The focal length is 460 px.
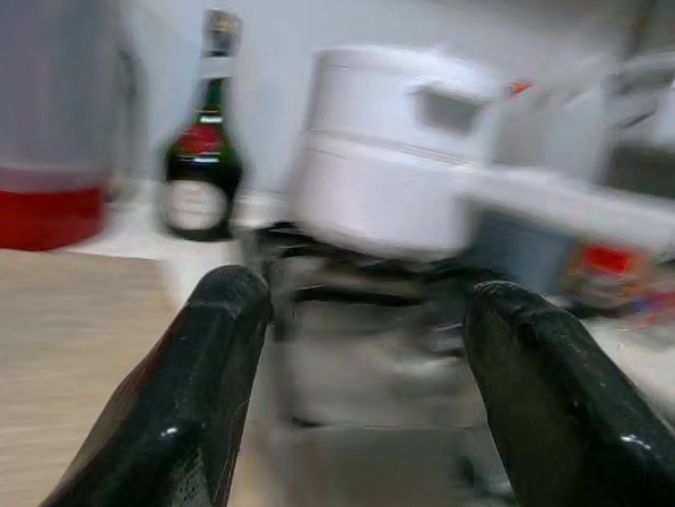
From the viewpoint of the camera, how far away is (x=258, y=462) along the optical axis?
187 millimetres

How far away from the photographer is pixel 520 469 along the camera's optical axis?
0.076m

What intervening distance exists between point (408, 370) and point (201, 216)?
31.0cm

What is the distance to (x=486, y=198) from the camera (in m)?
0.390

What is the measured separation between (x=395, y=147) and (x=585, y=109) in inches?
9.80

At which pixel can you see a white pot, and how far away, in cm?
(391, 155), 39.0 cm

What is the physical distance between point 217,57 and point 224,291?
0.482m

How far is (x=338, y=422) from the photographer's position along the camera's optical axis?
222 mm

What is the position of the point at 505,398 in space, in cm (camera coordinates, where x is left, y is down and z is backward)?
(-3.0, 2.6, -8.2)

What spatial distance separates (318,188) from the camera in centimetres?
42.9

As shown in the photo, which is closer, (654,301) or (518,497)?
(518,497)

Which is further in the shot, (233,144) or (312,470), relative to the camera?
(233,144)

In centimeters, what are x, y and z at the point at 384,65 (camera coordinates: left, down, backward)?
(-3.9, -15.6, -38.0)

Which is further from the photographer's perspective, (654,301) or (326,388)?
(654,301)

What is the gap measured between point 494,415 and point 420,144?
1.066 ft

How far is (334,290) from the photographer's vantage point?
1.015 ft

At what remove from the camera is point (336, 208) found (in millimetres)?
416

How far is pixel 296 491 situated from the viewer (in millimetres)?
173
